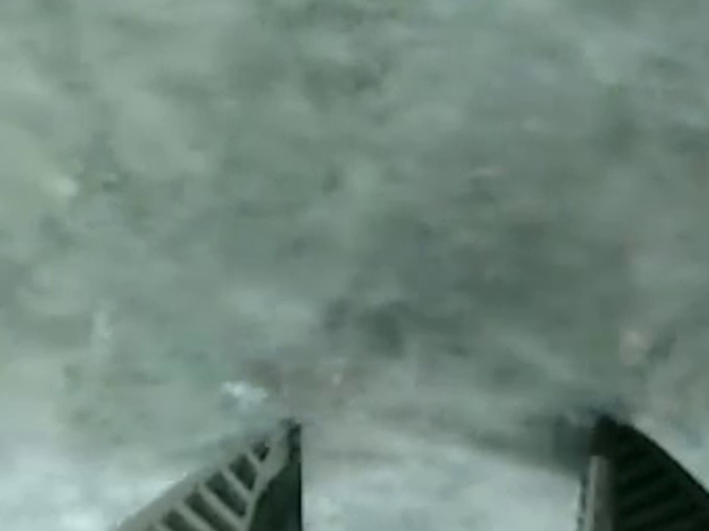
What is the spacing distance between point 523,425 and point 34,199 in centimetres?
5.6

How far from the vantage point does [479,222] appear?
0.093 metres

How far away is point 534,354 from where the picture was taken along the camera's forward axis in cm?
10.1

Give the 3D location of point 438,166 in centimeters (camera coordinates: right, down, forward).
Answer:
(0.8, -0.9, 9.0)

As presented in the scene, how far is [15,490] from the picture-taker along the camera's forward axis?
4.04 inches

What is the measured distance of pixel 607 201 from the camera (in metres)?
0.094

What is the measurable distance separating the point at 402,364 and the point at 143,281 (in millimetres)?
28

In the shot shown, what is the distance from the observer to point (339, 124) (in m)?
0.087

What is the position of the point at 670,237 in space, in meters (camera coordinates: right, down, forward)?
(0.032, -0.003, 0.096)

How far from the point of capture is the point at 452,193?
0.091 m

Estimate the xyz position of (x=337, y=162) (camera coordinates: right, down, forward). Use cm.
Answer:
(-0.2, -1.0, 8.8)

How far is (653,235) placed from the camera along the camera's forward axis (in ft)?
0.315

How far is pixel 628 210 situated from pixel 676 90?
0.013 m

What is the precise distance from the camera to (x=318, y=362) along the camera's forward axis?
0.099m

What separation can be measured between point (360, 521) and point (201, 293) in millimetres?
34

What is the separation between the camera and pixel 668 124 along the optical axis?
3.56 inches
